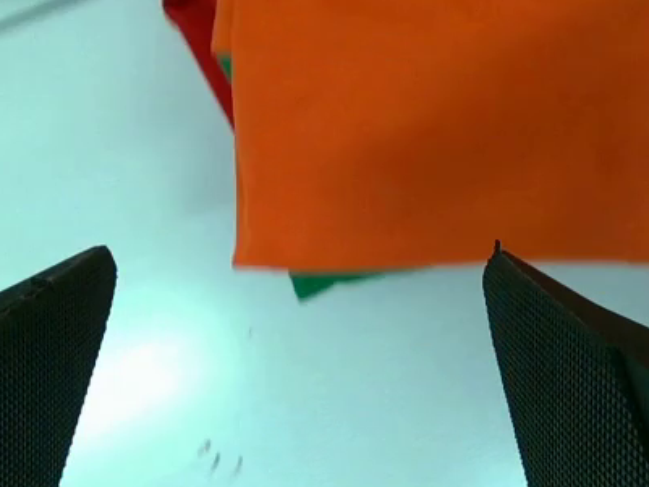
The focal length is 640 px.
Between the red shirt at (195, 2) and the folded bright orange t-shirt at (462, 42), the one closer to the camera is the folded bright orange t-shirt.
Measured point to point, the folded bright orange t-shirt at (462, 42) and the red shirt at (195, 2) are 179 millimeters apart.
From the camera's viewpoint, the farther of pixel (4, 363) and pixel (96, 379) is pixel (96, 379).
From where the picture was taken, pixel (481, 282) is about 396 millimeters away.
